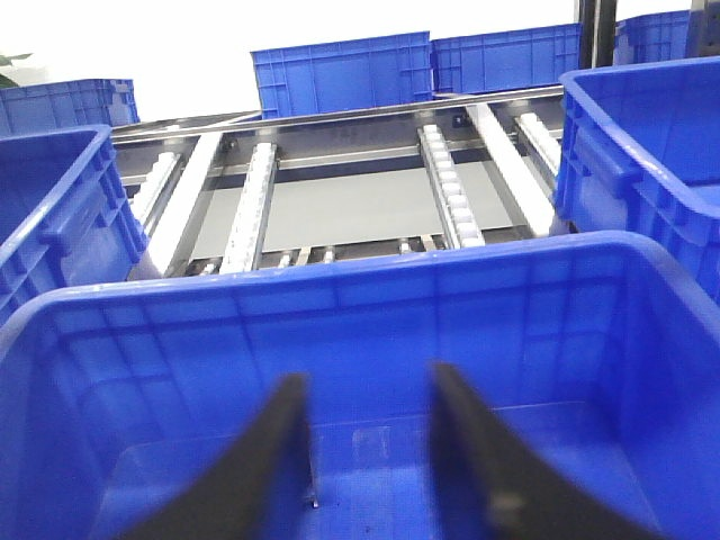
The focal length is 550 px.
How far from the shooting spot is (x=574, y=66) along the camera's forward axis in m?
1.660

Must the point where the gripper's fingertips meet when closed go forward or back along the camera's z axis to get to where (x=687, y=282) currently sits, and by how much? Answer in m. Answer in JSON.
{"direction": "forward", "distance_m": 0.215}

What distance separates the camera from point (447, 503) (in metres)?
0.094

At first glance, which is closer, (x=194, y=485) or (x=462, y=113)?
(x=194, y=485)

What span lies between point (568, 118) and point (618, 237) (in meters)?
0.294

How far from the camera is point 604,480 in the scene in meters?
0.406

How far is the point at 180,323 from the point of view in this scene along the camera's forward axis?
0.395 meters

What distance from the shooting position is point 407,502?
1.348 feet

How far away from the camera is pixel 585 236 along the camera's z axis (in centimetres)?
38.1

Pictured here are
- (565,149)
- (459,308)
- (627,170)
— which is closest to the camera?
(459,308)

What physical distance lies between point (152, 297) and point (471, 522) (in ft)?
1.127

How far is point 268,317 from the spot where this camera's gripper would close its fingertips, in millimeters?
285

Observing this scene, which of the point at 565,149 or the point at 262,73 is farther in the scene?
the point at 262,73

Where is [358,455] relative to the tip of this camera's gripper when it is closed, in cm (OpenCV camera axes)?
(-0.1, 12.6, 32.8)

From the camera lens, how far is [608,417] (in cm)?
43.9

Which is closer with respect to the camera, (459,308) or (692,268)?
(459,308)

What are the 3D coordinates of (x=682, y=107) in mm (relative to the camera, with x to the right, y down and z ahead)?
(391, -180, 671)

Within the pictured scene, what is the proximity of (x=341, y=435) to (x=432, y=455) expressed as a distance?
37.0 centimetres

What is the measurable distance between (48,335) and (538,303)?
1.123 feet

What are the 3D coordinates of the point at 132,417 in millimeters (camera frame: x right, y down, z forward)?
(-180, 129, 449)

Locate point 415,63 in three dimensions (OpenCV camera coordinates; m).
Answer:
(0.144, -0.471, 1.351)

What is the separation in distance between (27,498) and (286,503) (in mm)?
345

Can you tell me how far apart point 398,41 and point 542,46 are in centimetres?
56.5

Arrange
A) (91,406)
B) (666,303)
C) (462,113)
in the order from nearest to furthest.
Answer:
(666,303), (91,406), (462,113)

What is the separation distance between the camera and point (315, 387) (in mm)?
437

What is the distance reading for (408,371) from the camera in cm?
43.2

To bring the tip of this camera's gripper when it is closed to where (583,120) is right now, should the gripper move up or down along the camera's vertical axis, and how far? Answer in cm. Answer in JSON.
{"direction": "up", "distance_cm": 17.5}
